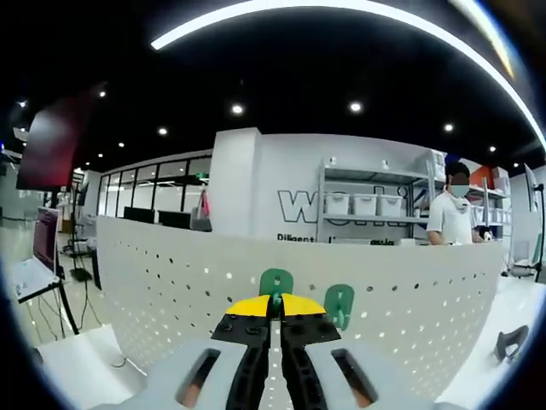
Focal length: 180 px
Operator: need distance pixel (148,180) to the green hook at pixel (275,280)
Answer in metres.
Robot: The distance is about 5.04 meters.
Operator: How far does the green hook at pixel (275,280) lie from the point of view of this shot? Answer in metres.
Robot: It's 0.12 meters away.
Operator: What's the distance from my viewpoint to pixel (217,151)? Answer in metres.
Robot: About 2.64 meters.
